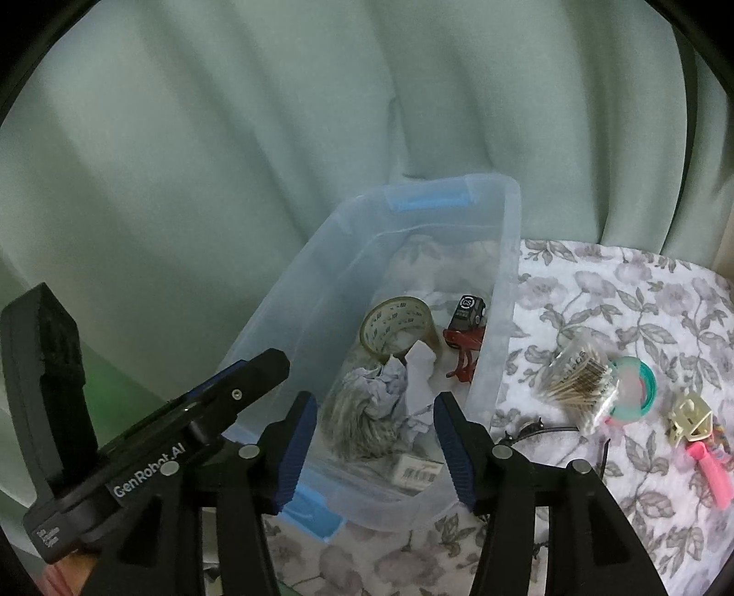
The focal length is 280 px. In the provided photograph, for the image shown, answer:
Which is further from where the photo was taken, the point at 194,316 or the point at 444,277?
the point at 444,277

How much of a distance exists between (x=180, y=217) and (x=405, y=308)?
0.299 meters

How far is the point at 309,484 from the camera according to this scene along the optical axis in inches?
4.90

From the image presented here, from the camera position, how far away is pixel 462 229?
30.2 centimetres

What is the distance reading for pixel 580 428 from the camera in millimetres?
187

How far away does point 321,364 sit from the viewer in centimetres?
31.6

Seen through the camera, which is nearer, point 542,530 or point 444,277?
point 542,530

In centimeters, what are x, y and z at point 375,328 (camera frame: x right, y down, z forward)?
(0.6, 0.6, 34.4)

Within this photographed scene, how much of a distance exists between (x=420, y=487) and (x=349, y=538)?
0.124 m

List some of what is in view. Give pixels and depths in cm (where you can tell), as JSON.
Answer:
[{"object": "tape roll", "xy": [397, 331], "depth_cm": 37.6}, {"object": "clear container", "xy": [507, 257]}]

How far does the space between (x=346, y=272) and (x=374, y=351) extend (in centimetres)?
10.2

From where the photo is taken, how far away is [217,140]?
251mm

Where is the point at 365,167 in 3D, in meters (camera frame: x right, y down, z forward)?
(-0.008, -0.209, 0.339)

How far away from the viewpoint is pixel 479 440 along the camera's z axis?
3.17 inches

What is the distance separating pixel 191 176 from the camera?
0.807 ft

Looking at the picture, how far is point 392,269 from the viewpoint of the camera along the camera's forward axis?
44.4 centimetres

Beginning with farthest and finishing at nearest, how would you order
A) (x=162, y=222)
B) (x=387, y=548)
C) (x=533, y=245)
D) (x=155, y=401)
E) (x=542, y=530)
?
(x=533, y=245) > (x=155, y=401) > (x=162, y=222) > (x=387, y=548) > (x=542, y=530)

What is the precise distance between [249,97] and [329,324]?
1.058 ft
